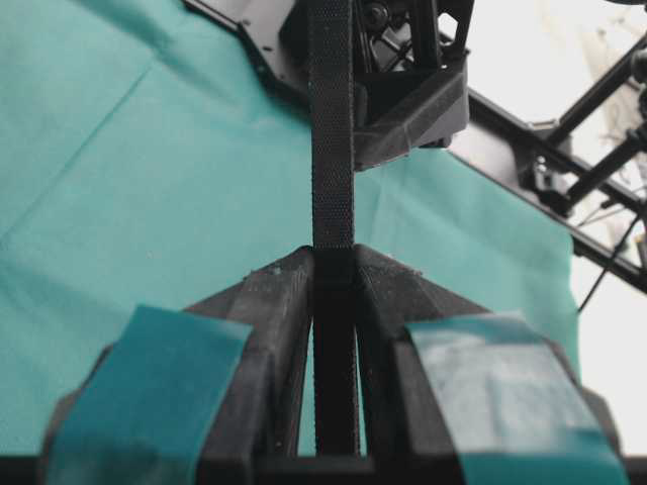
**So how far is the surface at (376, 222) from the strap at (333, 152)? No need to be exact. Answer in a sentence.**
My estimate is 18 inches.

**Distance from camera to the strap at (333, 152): does it exceed 2 inches? Write 1 for yes and 0 for no.**
1

**Camera-to-surface at (222, 189) range? No need to be exact. Tell me briefly.**
Estimated at 21 inches.

